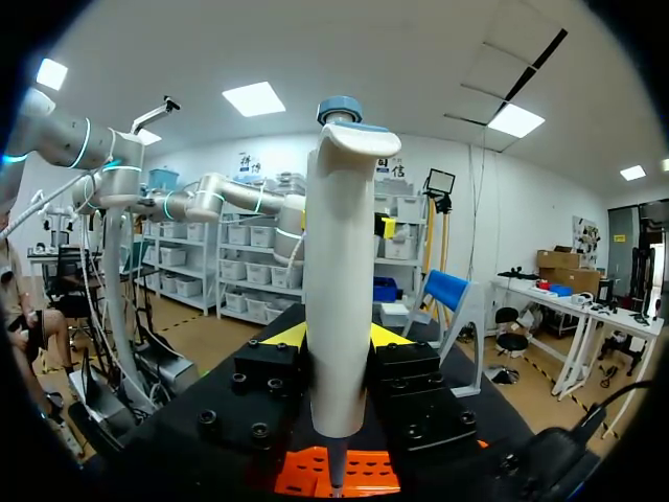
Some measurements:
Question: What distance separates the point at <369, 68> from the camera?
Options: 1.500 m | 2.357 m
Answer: 1.500 m

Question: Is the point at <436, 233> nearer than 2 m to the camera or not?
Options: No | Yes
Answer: No

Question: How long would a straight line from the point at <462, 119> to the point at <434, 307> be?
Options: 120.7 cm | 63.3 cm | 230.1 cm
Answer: 230.1 cm

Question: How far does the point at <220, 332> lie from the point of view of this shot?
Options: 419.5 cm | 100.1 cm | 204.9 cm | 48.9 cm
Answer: 204.9 cm

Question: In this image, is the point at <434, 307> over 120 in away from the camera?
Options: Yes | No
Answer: No

